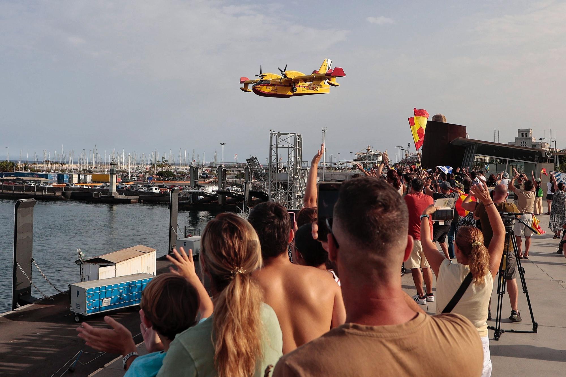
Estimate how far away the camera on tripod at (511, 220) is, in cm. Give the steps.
Endpoints: (499, 214), (521, 214)
True size ~ 25.9 cm
Apparent size = 521 - 499 = 22 px
Focal length ~ 420 px
Distance from the camera = focal length * true size / apparent size = 420 * 25.9 / 22 = 494.5 cm
